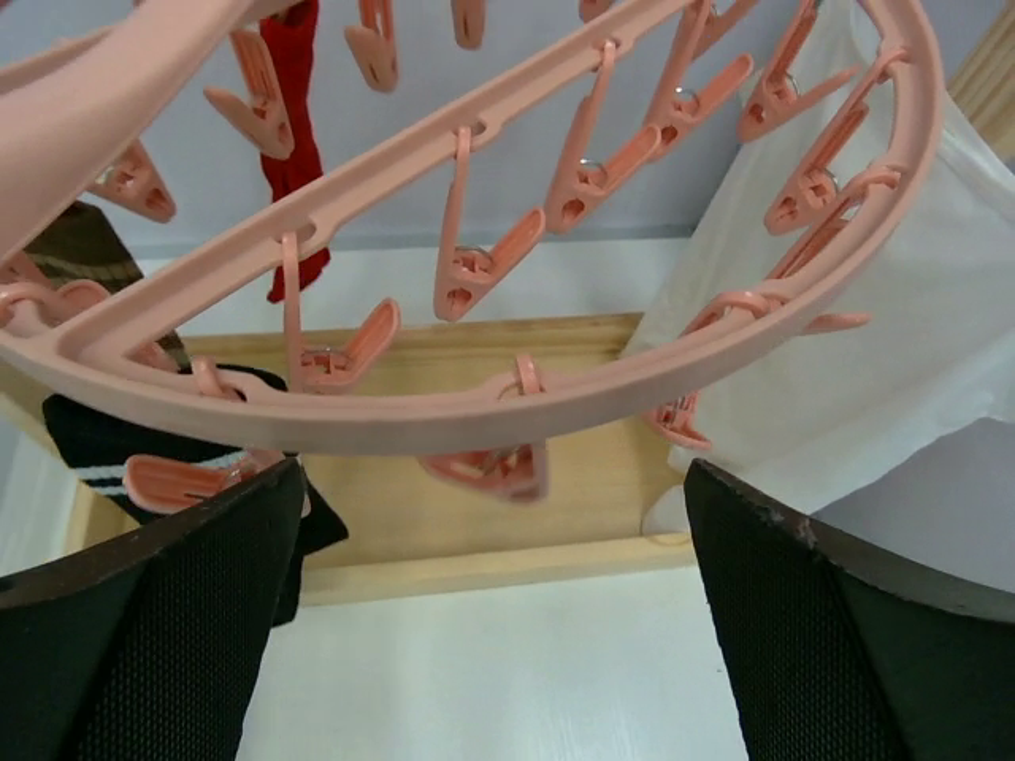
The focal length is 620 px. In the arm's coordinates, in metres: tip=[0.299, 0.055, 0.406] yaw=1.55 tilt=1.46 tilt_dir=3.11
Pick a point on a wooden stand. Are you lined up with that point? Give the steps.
Wooden stand: pixel (428, 535)
Spot straight below the gripper: (491, 470)
Offset right in the image ≈ -0.037 m
Offset up in the image ≈ 0.123 m (measured parallel to the ground, though from here the point appears below the landing spot)
Image right, in the arm's axes = (cos(yaw), sin(yaw)) = (cos(1.55), sin(1.55)) = (0.021, 1.000)
Image up, in the arm's axes = (-sin(yaw), cos(yaw)) = (-1.000, 0.021)
Move = offset right × image right + offset up × image up = -0.037 × (0.021, 1.000) + 0.123 × (-1.000, 0.021) = (-0.124, -0.034) m
Goal = tip + move = (0.299, 0.055) + (-0.124, -0.034) = (0.175, 0.021) m
Distance to move = √((-0.124)² + (-0.034)²) = 0.129 m
Lined up (within 0.02 m)? 0.129 ≥ 0.02, so no
